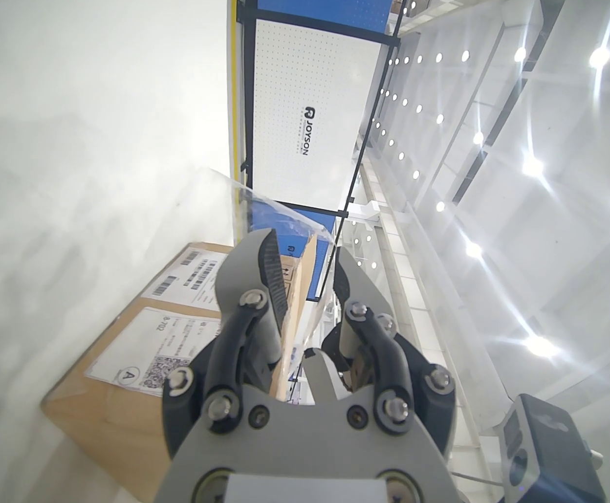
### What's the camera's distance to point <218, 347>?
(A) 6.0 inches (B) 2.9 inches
B

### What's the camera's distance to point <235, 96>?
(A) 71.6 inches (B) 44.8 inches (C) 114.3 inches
A

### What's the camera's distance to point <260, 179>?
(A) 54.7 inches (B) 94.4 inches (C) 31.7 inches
B

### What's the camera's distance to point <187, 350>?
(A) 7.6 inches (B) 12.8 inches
A

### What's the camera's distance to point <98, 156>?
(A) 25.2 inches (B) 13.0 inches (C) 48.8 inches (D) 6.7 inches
D

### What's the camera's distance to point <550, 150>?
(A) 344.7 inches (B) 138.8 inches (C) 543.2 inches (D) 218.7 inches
B

